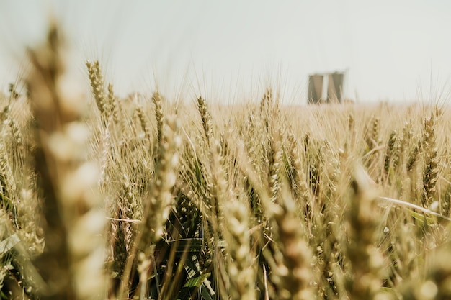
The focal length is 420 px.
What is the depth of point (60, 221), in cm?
15.1
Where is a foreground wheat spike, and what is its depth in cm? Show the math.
Pixel: (155, 205)
Endpoints: (141, 297), (176, 116)
Size in pixels = √((176 − 141)² + (297 − 116)²) = 184 px
Physical size ≈ 9.4 cm
Depth = focal length × physical size / size in pixels = 420 × 9.4 / 184 = 21.5 cm
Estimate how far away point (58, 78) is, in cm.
15.2
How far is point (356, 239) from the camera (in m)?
0.16
